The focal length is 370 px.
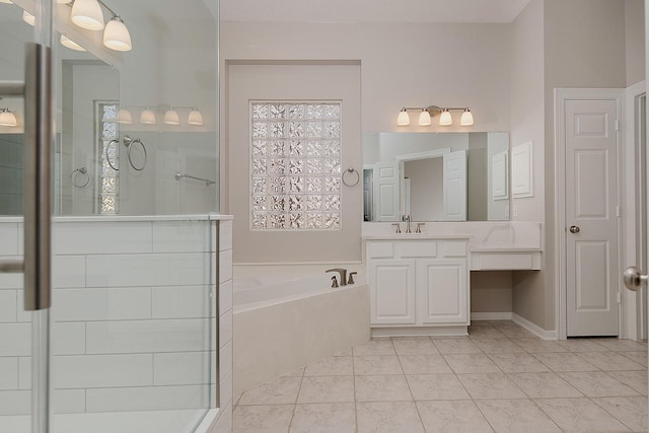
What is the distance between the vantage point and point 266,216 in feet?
12.4

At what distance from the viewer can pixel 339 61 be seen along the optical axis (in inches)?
144

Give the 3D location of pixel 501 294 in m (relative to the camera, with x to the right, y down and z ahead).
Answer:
(1.78, 0.78, 3.71)

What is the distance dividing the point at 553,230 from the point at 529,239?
0.74ft

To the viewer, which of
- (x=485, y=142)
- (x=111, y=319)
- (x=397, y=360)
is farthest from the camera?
(x=485, y=142)

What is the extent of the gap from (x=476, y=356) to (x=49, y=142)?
9.29 ft

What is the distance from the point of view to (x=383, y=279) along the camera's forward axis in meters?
3.10

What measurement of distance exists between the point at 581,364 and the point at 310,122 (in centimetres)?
302

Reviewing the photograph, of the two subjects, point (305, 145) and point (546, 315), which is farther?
point (305, 145)

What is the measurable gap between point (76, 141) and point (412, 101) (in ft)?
10.3

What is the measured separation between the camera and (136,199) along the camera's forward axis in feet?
4.19

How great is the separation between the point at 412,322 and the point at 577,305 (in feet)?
4.50

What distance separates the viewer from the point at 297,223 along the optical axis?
380 cm

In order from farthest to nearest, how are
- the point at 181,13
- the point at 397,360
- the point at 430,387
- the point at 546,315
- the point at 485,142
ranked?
the point at 485,142 > the point at 546,315 > the point at 397,360 > the point at 430,387 > the point at 181,13

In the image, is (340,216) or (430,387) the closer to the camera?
(430,387)

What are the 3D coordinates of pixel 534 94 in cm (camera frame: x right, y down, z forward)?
(184, -107, 323)

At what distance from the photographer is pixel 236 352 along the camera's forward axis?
2.14 meters

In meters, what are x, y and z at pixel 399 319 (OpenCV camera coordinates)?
(0.62, 0.87, 3.09)

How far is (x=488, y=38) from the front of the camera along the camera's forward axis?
12.0 feet

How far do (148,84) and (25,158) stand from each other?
0.98 metres

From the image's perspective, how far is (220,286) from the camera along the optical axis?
5.10ft

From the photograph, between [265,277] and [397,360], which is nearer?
[397,360]

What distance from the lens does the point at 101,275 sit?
43.2 inches
